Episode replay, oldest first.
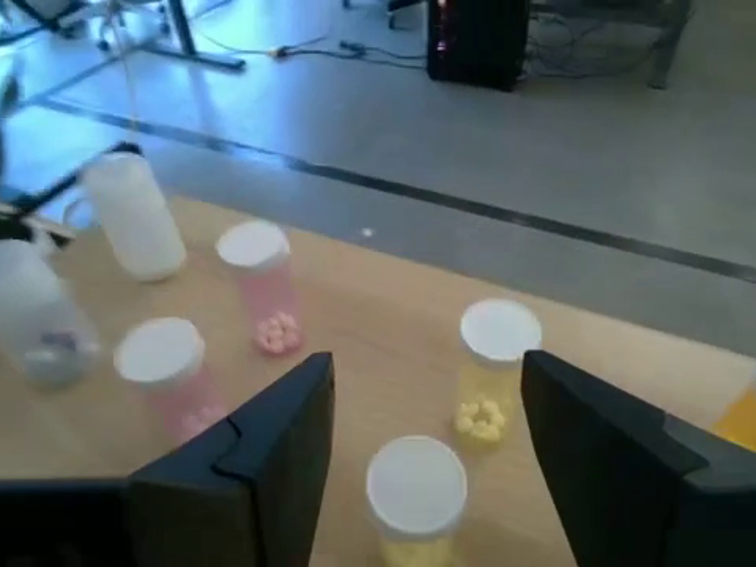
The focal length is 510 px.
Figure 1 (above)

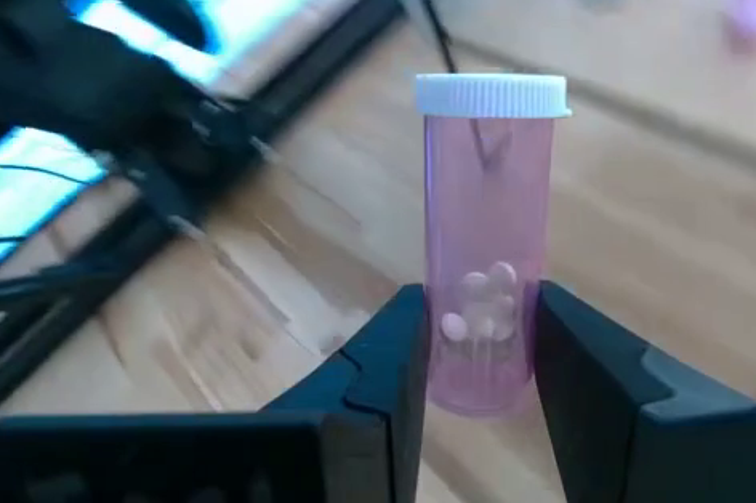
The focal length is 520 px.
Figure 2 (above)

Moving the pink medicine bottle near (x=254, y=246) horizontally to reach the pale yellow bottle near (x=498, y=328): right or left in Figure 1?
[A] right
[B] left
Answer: A
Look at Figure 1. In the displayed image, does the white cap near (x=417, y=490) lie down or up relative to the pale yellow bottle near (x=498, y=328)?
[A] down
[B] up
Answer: A
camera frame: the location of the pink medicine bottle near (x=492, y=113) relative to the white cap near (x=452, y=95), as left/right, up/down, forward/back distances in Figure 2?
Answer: Right: 0.7 cm, then down: 0.3 cm, then back: 0.0 cm.
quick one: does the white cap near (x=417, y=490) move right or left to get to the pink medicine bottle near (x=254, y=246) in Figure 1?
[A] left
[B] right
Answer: A
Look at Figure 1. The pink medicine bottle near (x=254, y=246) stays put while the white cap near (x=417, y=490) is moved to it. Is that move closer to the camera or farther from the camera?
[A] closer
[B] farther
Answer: B
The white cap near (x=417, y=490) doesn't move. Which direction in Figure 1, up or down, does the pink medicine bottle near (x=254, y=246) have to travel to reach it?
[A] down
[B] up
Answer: A
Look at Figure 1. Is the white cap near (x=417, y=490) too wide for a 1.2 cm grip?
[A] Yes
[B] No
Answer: A
